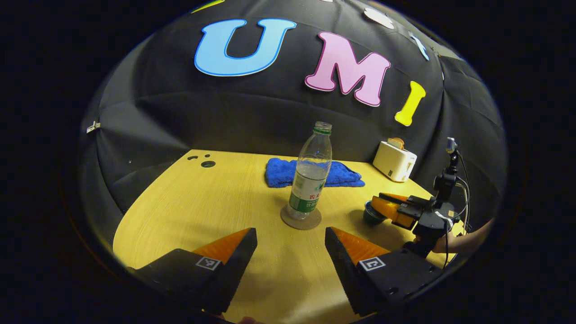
**Width of the bottle please. Round it. Answer in a sentence.**
I'd put it at 6 centimetres.

**Which is at less depth: the blue towel or the bottle? Answer in a sentence.**
The bottle is closer.

